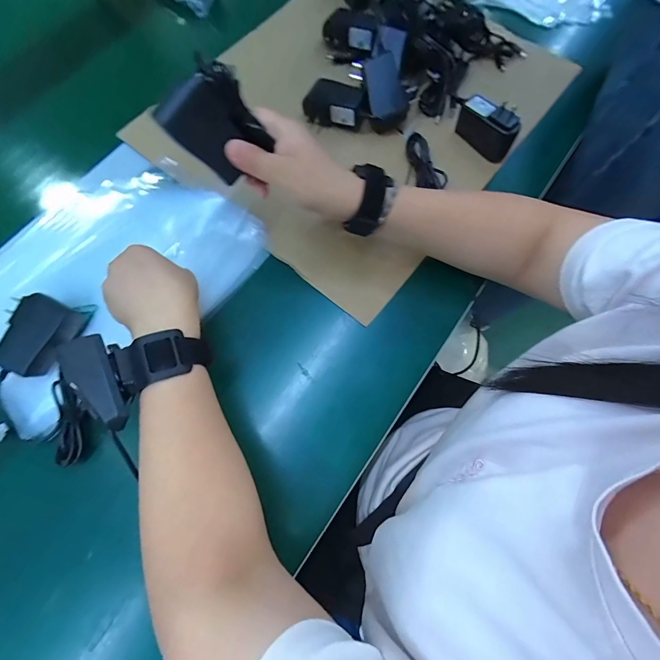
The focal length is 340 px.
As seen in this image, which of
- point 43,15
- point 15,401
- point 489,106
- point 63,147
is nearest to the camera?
point 15,401

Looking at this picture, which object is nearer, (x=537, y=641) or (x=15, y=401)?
(x=537, y=641)

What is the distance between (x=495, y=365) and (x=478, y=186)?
0.704 metres

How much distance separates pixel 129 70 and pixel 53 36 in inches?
8.53

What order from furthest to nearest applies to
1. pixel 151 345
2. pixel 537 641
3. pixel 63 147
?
pixel 63 147 → pixel 151 345 → pixel 537 641

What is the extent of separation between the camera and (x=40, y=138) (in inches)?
54.64

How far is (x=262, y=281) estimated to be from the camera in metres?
0.379

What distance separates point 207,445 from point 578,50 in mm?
698

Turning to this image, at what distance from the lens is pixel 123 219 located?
37.4 centimetres

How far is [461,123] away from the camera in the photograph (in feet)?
1.391

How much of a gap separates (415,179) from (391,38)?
158 mm

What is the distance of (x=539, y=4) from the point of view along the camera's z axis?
514 millimetres

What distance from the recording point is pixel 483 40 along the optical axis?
1.508 ft

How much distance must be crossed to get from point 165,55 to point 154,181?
4.100 ft

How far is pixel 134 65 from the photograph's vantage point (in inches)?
49.29

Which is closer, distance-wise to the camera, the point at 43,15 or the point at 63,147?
the point at 43,15

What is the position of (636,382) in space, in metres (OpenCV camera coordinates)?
(0.164, 0.028, 0.184)

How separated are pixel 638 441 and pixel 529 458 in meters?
0.059

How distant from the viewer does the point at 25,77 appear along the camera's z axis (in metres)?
1.158

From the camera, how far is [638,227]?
9.80 inches

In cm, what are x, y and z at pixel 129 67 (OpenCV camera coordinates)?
(-72.6, -95.1, 124.8)

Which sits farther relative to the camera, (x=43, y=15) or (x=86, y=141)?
(x=86, y=141)

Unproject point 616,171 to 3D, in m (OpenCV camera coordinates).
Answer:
(0.362, -0.201, 0.435)
